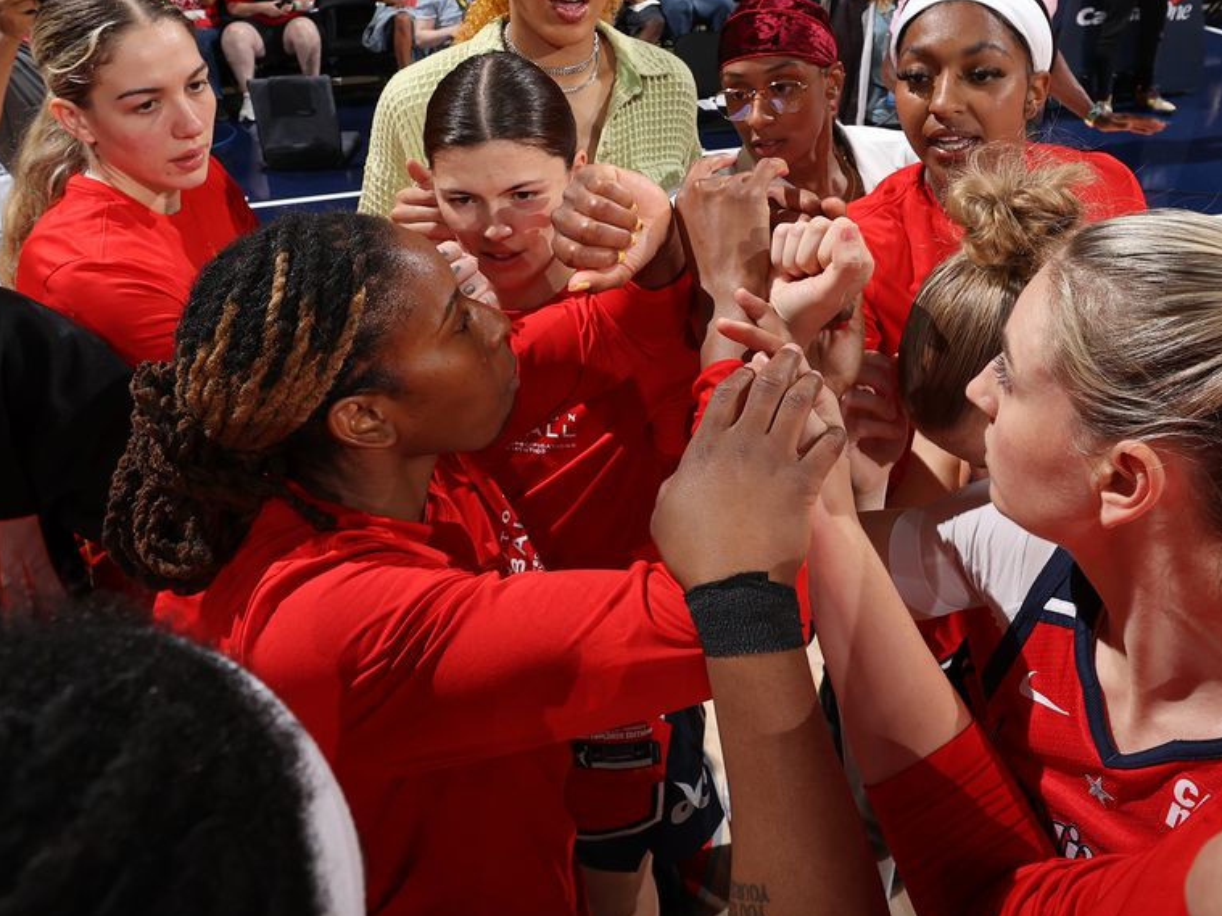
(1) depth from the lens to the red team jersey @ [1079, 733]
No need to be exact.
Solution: That's 106 centimeters.
